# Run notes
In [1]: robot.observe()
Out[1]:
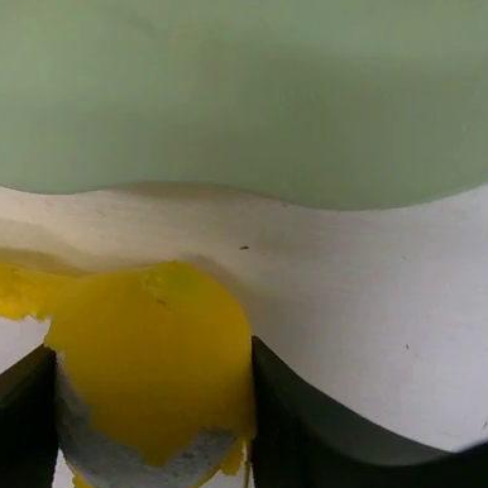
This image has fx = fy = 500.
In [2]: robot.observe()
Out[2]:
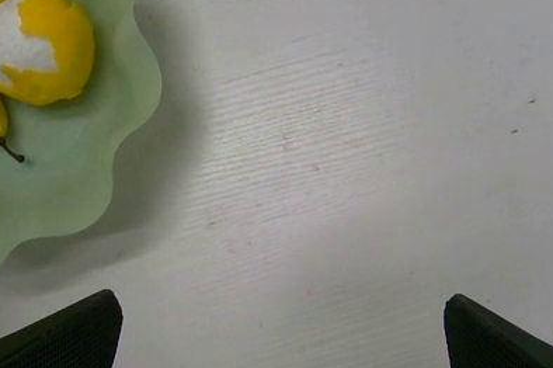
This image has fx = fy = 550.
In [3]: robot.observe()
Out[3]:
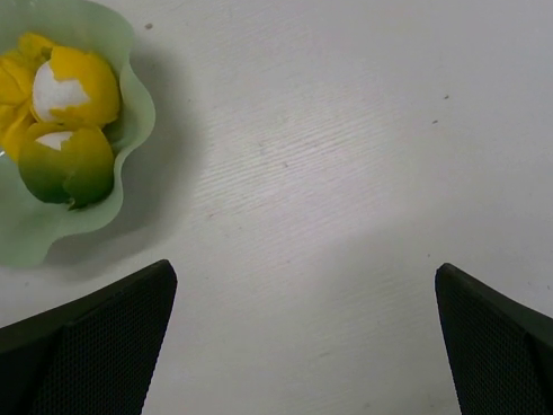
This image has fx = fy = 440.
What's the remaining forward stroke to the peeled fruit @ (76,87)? 21 cm.
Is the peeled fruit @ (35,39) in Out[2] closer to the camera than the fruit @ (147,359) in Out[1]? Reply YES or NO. NO.
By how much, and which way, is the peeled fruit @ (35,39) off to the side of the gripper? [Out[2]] Left: 15 cm.
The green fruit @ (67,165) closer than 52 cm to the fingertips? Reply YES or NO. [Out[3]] YES.
